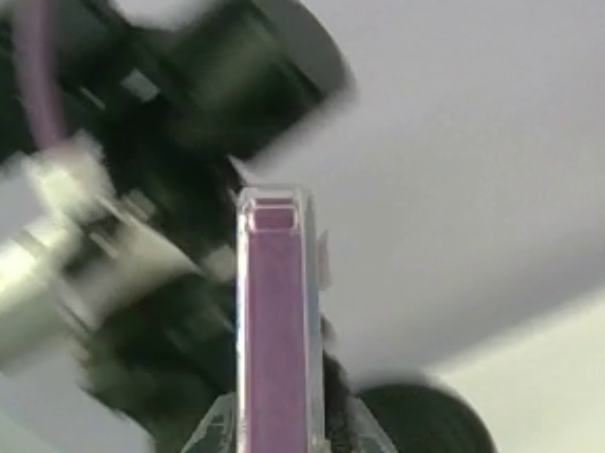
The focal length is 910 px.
Q: distance camera the surface at <188, 150>
A: 15.3 in
Q: depth of the surface at <34, 140>
A: 15.2 in
Q: Depth of the surface at <528, 323> from the viewer?
A: 36.1 in
Q: Is the camera more than 30 in away from the surface at <127, 247>?
A: nope
Q: Any idea how far the surface at <528, 323> is from the surface at <188, 150>?
A: 24.1 in
Q: what depth is the surface at <211, 245> at
A: 14.8 in
